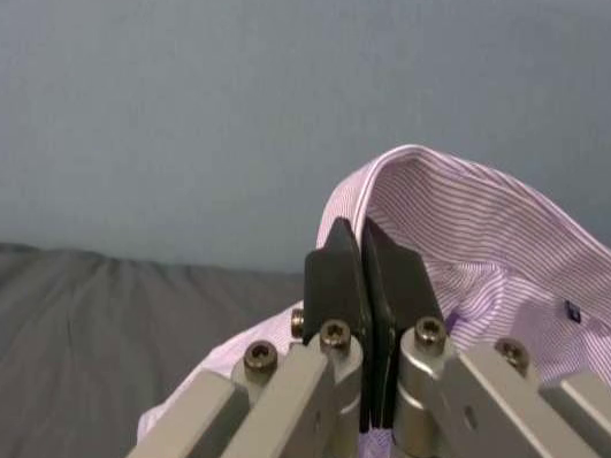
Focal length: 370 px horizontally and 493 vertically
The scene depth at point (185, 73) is 0.501 m.
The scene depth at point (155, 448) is 0.063 m.
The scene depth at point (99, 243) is 0.619 m.
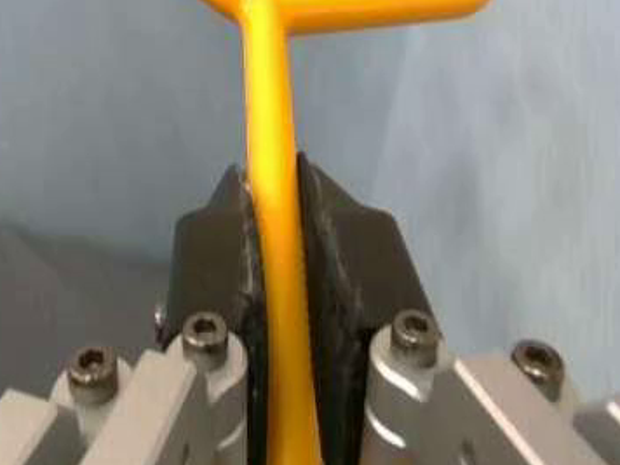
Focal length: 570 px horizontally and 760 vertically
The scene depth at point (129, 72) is 0.442 m.
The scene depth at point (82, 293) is 0.468 m.
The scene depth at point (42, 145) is 0.472 m.
